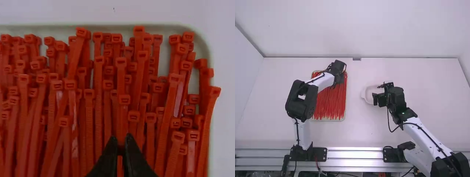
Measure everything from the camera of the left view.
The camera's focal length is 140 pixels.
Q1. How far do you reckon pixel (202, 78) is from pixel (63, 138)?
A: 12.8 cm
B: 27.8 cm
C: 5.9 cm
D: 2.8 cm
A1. A

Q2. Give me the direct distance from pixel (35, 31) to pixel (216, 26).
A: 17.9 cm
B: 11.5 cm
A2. A

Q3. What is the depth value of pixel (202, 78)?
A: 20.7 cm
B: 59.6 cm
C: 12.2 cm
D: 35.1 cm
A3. C

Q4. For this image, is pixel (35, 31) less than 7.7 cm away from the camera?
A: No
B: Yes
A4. A

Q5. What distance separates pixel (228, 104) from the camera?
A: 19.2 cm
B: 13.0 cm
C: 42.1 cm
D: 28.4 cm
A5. B

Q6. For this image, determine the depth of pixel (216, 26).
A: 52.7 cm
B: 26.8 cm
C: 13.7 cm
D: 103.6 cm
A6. C

